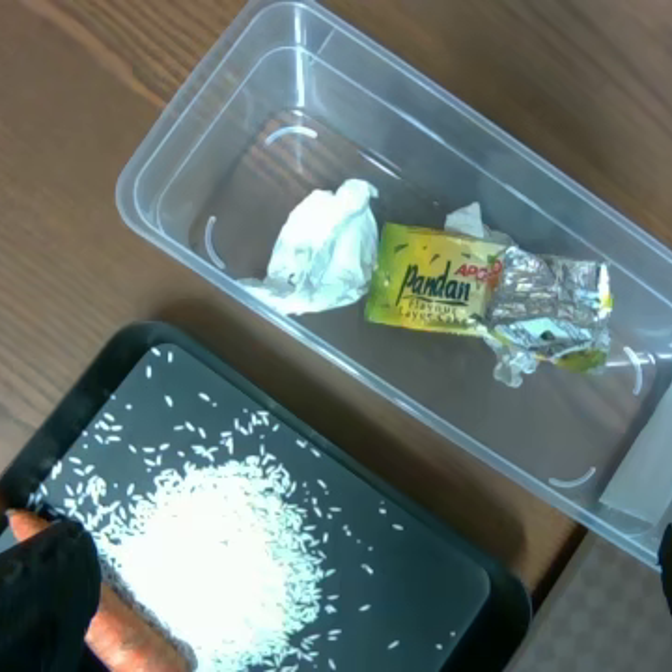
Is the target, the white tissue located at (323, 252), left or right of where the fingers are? left
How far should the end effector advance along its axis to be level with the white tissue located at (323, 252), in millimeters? 241
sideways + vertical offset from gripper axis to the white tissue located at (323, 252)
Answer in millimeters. 28 to the left / 31 down
